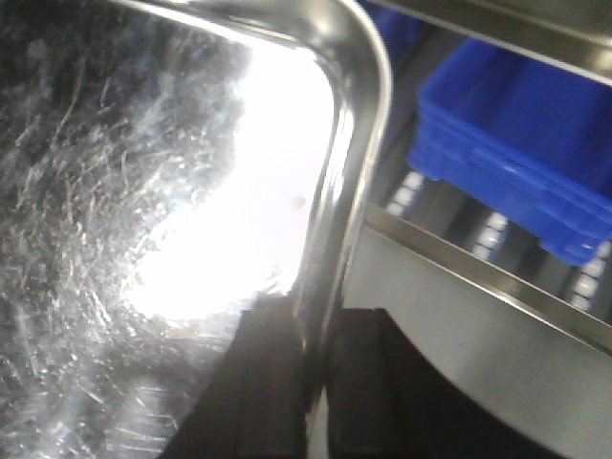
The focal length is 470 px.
- So how far away from us is the surface at (188, 242) in this picture? Give it in centimetres. Roughly is fine. Digits only.
= 14
- Of the two, the surface at (59, 237) and the surface at (251, 445), which is closest to the camera?
= surface at (251, 445)
- How much more remote from the camera is the surface at (461, 174) than the surface at (299, 419)? Give it in centimetres. Roughly is fine. Digits only.
= 64
- How far does the surface at (205, 281) lie from the point of view of this shot? Give it in centimetres. Roughly is fine. Digits only.
= 14
- How far into the scene is the surface at (171, 55), counting from the camera? Give it in centimetres. Roughly is fine. Digits only.
= 14
